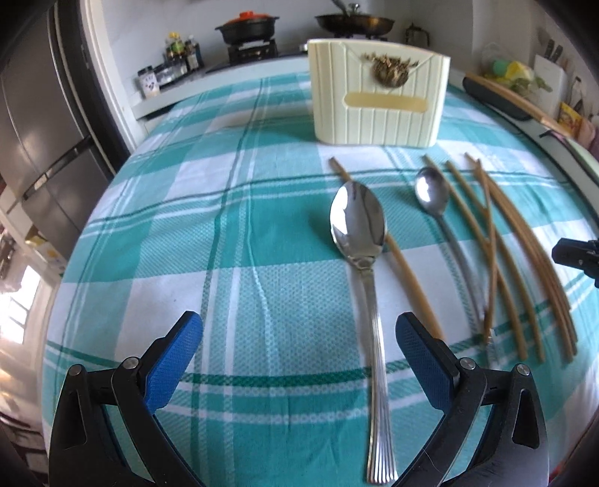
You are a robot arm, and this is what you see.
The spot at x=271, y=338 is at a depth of 0.13 m.
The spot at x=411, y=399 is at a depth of 0.10 m.
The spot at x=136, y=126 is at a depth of 0.53 m.
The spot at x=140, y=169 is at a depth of 0.29 m.
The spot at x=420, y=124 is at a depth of 0.21 m.
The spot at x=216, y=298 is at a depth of 0.15 m.
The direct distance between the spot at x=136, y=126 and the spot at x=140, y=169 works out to 0.44 m.
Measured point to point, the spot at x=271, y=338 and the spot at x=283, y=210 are 0.11 m apart.
